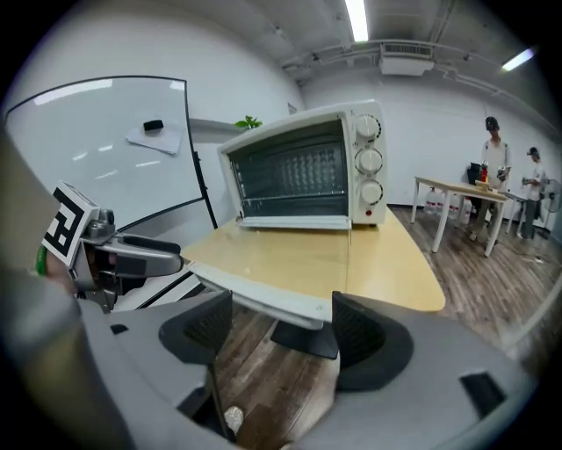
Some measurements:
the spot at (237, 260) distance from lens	26 cm
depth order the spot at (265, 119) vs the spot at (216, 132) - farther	the spot at (265, 119)
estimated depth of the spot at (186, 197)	70 cm
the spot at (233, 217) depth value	136 cm
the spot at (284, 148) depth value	33 cm
